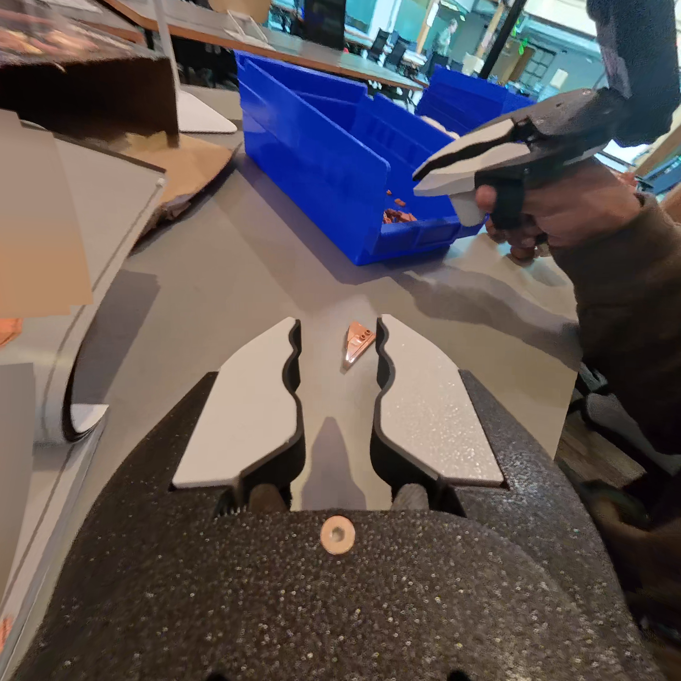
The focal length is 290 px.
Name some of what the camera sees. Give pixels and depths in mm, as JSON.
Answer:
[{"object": "curled grey booklet", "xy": [106, 206], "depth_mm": 144}, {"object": "grey tabletop", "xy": [236, 280], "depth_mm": 238}]

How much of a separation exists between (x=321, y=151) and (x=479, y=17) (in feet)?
23.478

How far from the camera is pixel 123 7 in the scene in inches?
46.40

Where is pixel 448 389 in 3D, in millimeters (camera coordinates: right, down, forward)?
(33, 15, 86)

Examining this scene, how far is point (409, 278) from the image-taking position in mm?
319

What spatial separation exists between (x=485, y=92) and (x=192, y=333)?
3.320ft

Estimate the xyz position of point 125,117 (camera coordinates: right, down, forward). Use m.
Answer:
(-0.264, -0.274, 0.351)

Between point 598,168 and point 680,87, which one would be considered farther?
point 598,168

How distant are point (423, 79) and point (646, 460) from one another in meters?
5.483

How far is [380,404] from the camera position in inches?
3.22

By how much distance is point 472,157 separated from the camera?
26.7cm

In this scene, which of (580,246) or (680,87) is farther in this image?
(580,246)

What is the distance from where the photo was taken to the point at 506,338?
0.297 meters

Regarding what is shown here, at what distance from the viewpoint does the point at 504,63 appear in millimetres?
4927

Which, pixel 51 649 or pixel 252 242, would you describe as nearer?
pixel 51 649

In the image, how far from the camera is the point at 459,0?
186.01 inches

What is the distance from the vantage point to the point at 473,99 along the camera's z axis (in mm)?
802

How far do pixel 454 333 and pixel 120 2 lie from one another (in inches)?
76.72
